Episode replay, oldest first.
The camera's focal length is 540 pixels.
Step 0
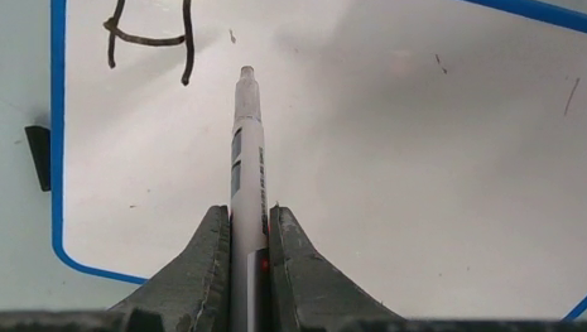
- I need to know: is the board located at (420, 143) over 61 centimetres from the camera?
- nope
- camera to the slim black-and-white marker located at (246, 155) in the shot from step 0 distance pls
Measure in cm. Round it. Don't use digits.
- sixteen centimetres
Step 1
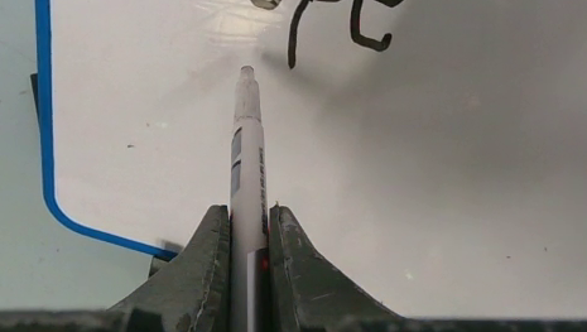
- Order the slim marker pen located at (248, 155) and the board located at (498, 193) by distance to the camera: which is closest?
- the slim marker pen
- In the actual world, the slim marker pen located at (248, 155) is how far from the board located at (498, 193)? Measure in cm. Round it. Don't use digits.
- eleven centimetres
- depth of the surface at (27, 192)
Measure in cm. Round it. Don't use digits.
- twenty-nine centimetres
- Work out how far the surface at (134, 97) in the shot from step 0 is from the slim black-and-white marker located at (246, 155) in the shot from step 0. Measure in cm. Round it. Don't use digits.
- ten centimetres
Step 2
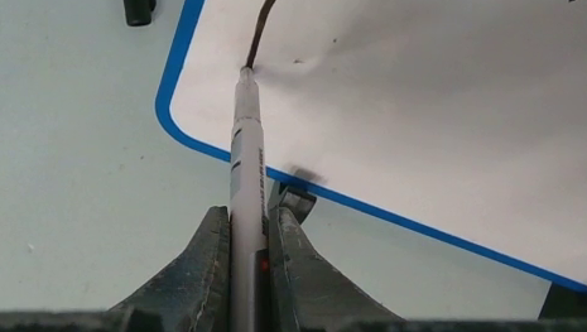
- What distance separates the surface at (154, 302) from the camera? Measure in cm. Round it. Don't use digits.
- eight centimetres
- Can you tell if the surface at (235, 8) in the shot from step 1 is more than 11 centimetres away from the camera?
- yep
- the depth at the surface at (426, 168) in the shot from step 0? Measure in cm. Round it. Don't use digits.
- twenty-six centimetres
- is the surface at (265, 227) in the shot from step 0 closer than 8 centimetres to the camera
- nope
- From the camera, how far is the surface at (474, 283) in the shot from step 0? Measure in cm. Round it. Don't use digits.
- thirty-one centimetres
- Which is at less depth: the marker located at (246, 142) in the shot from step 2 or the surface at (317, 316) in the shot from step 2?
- the surface at (317, 316) in the shot from step 2
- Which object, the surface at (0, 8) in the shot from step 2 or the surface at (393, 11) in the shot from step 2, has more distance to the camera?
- the surface at (0, 8) in the shot from step 2
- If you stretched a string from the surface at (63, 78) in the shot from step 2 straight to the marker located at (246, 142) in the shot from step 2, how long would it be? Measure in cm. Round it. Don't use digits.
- twelve centimetres
